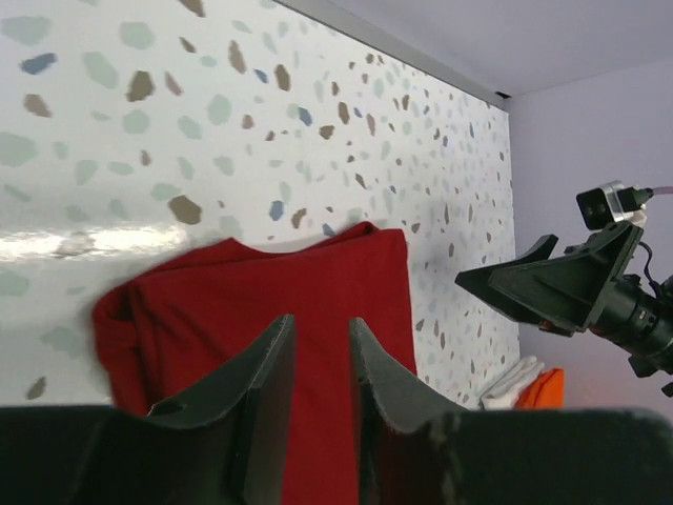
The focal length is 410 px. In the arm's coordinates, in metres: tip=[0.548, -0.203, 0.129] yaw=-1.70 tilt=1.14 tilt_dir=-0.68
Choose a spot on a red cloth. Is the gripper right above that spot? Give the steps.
Red cloth: at (179, 320)
Where the gripper would land: (172, 306)
Offset right in the image ≈ 0.004 m
Offset up in the image ≈ -0.008 m
Image right, in the arm's axes = (cos(yaw), sin(yaw)) = (cos(-1.70), sin(-1.70)) = (-0.129, -0.992)
Image up, in the arm's axes = (-sin(yaw), cos(yaw)) = (0.992, -0.129)
Move = offset right · image right + offset up · image up = 0.004 · (-0.129, -0.992) + (-0.008) · (0.992, -0.129) = (-0.008, -0.003) m
Goal = tip + move = (0.548, -0.203) + (-0.008, -0.003) = (0.540, -0.206) m
Distance to move = √((-0.008)² + (-0.003)²) = 0.009 m
Lined up (within 0.02 m)? 0.009 < 0.02, so yes
